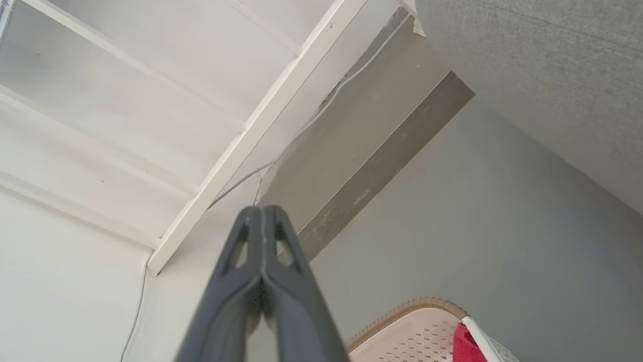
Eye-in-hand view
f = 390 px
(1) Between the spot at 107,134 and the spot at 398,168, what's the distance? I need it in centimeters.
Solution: 72.6
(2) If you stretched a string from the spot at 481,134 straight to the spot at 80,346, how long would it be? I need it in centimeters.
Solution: 94.4
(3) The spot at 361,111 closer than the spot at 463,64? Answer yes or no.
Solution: No.
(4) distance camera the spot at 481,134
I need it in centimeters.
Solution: 67.8
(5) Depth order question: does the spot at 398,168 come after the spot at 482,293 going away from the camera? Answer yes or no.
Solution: Yes.
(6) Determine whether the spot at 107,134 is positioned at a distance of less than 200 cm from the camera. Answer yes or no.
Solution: Yes.
